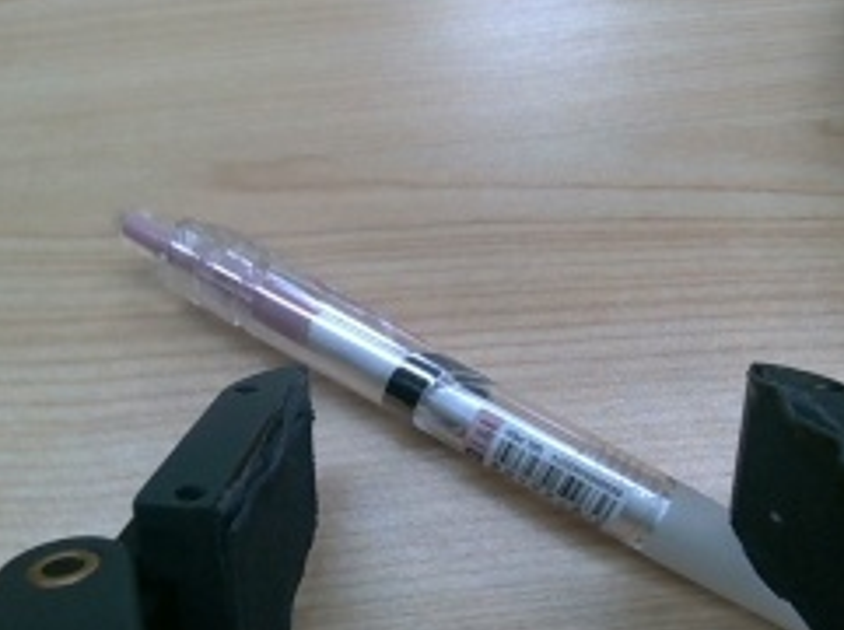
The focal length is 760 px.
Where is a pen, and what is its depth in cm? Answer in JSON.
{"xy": [218, 267], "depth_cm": 12.2}
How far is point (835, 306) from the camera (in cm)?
13.3
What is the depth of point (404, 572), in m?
0.112
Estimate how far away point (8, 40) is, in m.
0.150
